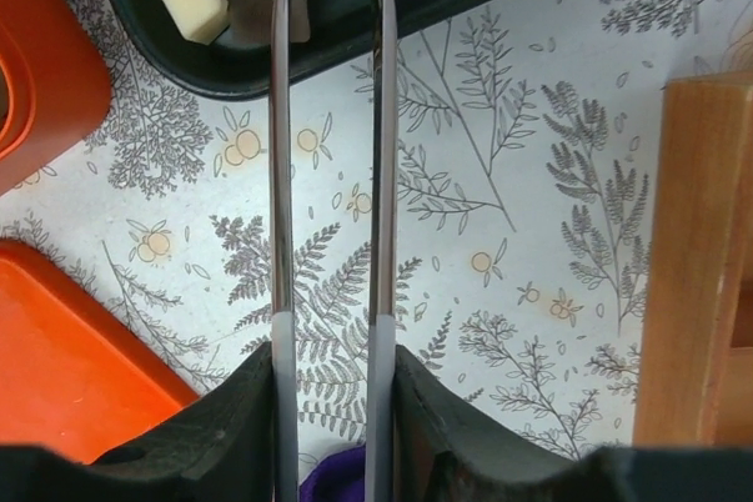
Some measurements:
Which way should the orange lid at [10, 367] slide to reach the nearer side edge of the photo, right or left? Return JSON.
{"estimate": "left"}
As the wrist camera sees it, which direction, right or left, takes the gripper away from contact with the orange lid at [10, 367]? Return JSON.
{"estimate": "right"}
